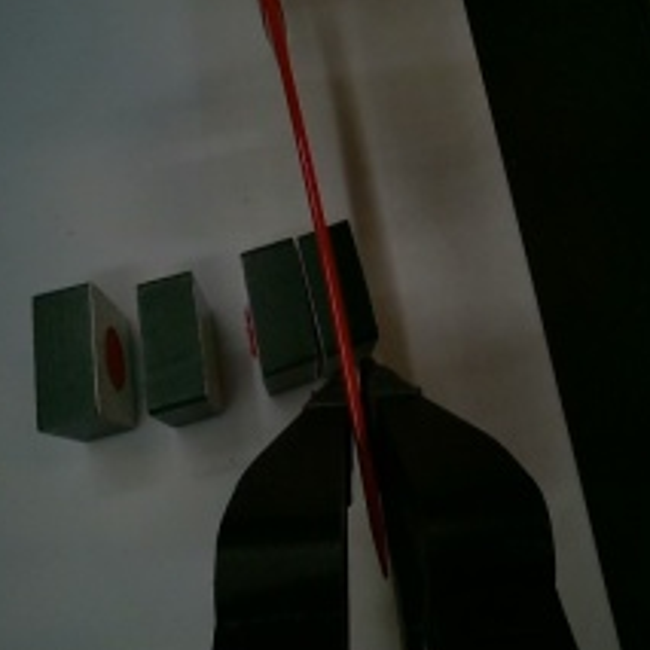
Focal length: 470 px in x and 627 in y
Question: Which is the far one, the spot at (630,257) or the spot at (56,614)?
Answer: spot at (630,257)

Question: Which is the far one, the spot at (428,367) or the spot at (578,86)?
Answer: spot at (578,86)

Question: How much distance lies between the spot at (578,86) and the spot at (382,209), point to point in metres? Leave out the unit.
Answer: 0.107

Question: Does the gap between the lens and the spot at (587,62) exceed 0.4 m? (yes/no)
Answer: No

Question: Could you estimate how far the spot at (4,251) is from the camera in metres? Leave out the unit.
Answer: 0.195

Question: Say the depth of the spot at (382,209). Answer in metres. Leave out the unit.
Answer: 0.200

